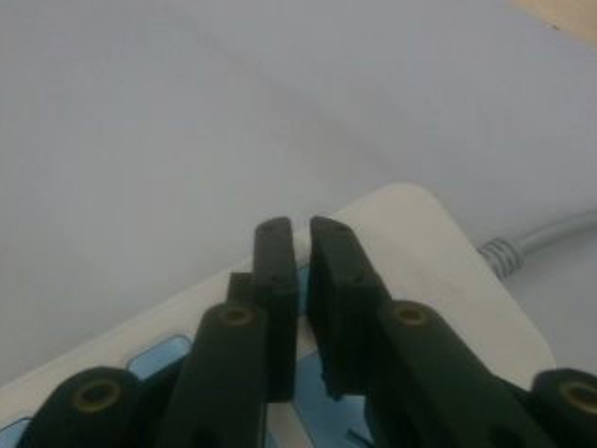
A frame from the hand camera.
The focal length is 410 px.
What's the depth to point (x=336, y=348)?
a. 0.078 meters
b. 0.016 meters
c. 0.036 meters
a.
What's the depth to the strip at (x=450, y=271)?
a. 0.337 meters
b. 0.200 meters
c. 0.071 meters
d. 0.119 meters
d.
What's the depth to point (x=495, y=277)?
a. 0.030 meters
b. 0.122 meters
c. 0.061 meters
b.
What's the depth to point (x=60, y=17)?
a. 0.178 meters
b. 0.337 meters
a.
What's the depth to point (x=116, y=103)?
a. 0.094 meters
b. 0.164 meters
b.
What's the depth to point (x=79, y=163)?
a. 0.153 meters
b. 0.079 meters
a.
